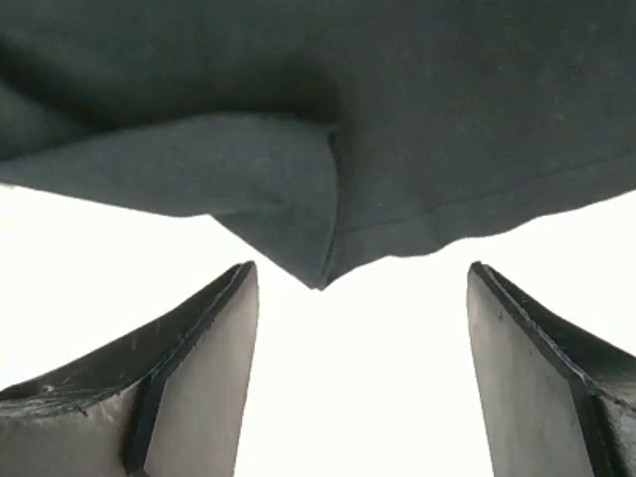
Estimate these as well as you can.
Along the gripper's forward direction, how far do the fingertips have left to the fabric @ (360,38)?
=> approximately 6.3 cm
